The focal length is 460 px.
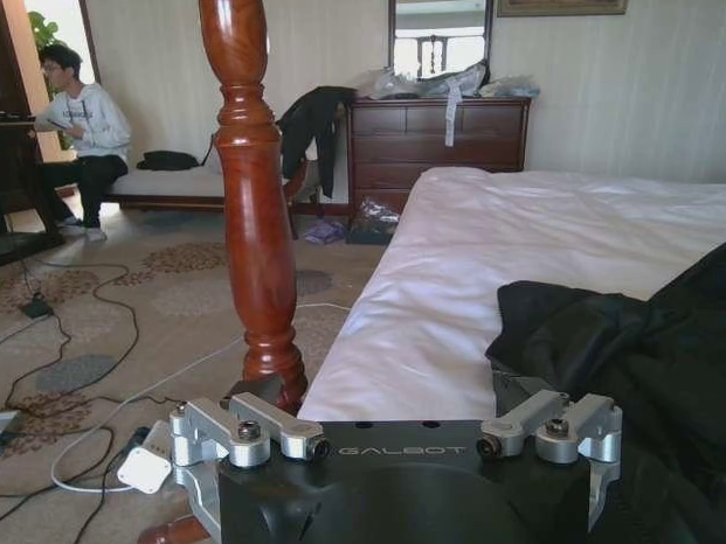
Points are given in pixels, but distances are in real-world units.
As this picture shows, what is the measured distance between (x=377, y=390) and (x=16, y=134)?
127.73 inches

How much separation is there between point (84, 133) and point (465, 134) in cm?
254.7

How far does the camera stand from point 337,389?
16.30 inches

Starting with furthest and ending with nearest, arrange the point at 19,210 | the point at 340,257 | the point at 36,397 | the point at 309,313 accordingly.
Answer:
the point at 19,210
the point at 340,257
the point at 309,313
the point at 36,397

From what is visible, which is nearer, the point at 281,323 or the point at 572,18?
the point at 281,323

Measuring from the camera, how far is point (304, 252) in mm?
2802

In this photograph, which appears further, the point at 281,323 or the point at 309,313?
the point at 309,313

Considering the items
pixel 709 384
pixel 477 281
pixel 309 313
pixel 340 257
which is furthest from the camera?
pixel 340 257

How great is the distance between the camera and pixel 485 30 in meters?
3.119

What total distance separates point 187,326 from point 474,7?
274.9 cm

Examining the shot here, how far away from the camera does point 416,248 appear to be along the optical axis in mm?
798

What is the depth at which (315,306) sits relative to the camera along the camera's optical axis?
6.847 ft

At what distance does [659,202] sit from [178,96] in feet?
11.752

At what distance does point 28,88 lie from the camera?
157.25 inches

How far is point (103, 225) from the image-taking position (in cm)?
344.9

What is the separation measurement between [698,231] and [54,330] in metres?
2.182

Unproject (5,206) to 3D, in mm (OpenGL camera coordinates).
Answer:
(-2337, 432, -2990)

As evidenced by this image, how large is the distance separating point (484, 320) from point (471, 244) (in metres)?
0.272

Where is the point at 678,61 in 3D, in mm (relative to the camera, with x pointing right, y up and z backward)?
(2088, 1396, -3030)

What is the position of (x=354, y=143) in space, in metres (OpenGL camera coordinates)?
(-0.054, 0.871, -3.114)

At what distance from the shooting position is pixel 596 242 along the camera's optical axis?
0.806 meters

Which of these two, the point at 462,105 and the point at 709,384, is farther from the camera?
the point at 462,105

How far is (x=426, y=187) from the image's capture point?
4.525 ft
